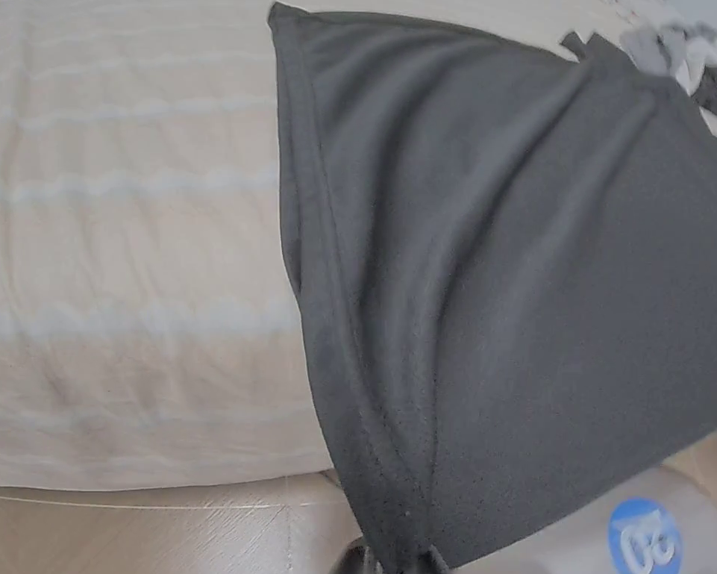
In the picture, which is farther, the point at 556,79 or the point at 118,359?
the point at 556,79

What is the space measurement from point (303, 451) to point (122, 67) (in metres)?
0.329

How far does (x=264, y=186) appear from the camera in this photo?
19.7 cm

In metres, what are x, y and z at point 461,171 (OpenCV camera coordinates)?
(0.058, -0.068, 0.218)

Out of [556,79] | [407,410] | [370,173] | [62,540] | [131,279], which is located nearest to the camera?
[407,410]

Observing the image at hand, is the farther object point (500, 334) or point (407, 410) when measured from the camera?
point (500, 334)

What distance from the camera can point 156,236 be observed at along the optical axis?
0.173 meters

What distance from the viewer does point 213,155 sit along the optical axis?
207mm

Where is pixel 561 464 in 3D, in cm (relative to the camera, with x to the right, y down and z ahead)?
(8.7, 7.5, 14.1)

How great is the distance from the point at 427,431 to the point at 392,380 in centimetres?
2.3

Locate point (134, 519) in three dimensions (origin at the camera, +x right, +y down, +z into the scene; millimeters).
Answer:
(-313, 304, 427)

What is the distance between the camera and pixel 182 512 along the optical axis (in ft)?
1.465

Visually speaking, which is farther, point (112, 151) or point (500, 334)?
point (112, 151)

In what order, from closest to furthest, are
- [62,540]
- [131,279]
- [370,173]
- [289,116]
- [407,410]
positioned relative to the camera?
[407,410], [131,279], [370,173], [289,116], [62,540]

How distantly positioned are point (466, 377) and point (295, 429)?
136 mm

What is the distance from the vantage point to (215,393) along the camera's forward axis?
19.2 centimetres

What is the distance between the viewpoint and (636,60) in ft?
1.772

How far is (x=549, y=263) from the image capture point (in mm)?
195

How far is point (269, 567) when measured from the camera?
0.420 metres

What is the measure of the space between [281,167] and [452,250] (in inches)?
3.92

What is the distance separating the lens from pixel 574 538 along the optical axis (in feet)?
0.861

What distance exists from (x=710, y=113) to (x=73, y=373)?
98.0 cm

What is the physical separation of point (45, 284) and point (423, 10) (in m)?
0.493
